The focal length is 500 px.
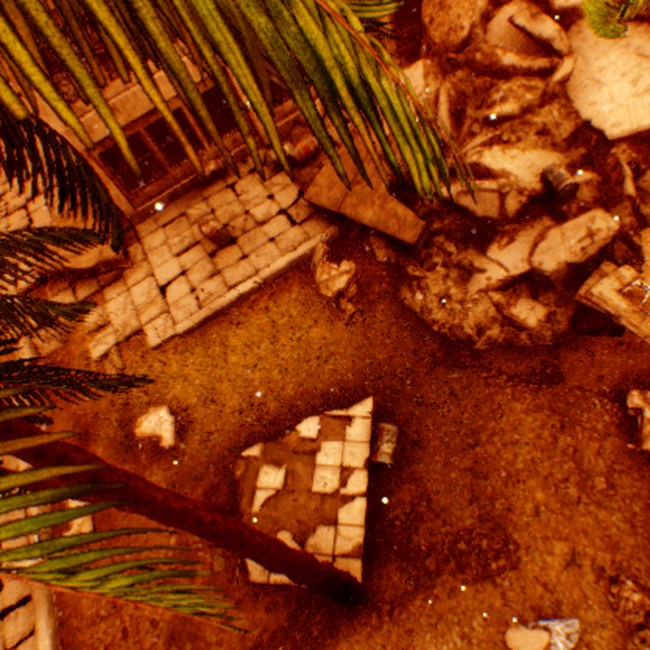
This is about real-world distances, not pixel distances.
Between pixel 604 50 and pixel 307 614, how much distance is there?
1521 cm

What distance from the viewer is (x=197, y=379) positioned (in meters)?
12.2

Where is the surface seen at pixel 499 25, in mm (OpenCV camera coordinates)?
(5001, -8537, 14192)

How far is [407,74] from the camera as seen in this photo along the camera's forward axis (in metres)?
14.4

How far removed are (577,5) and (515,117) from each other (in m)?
3.87

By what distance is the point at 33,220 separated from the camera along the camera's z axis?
1859cm

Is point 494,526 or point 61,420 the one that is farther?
point 61,420

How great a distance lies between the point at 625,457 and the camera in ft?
28.5

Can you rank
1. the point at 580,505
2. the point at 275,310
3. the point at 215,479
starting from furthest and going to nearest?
the point at 275,310 → the point at 215,479 → the point at 580,505

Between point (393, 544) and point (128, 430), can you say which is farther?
point (128, 430)

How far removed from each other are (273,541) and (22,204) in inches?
721

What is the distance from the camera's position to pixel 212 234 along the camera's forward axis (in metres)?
13.9

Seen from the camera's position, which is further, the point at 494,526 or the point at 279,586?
the point at 279,586

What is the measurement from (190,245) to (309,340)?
17.9ft

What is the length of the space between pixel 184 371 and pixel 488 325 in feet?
24.3

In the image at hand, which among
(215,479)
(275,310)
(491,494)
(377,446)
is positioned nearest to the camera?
(491,494)

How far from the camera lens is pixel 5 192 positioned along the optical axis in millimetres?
20461

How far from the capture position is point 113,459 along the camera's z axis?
41.9 ft

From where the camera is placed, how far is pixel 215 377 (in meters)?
12.1

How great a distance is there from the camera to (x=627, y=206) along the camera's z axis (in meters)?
11.4

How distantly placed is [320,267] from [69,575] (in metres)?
10.7

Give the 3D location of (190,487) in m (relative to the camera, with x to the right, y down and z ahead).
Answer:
(-3.02, 3.68, 11.35)

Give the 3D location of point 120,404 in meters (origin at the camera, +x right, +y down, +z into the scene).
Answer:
(-5.29, 2.08, 13.13)
